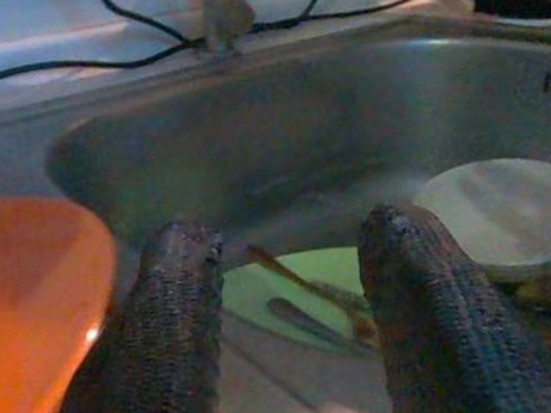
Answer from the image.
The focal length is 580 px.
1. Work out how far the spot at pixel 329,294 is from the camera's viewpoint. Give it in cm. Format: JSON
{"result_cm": 47.7}
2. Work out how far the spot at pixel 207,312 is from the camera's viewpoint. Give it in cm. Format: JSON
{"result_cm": 7.6}
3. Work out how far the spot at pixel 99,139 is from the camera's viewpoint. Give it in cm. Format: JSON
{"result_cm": 40.0}
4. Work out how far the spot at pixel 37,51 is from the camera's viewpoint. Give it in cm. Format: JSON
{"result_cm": 45.4}
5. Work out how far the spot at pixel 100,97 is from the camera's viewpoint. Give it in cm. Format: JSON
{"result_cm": 42.7}
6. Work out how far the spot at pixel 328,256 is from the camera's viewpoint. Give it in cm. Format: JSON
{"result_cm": 52.3}
